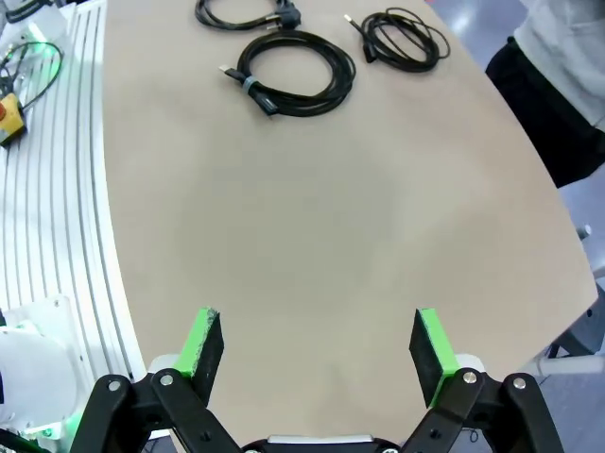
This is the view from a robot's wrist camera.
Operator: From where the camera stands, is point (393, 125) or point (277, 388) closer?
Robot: Point (277, 388) is nearer.
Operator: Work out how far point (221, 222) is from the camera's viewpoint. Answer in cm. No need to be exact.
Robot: Its depth is about 35 cm.
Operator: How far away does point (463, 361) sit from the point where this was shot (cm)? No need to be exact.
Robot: Depth: 10 cm.
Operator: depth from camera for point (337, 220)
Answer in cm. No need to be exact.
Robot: I'd say 37 cm.
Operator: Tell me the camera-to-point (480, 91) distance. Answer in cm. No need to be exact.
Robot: Roughly 47 cm.
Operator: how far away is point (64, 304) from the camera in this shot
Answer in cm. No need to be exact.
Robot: 42 cm from the camera.
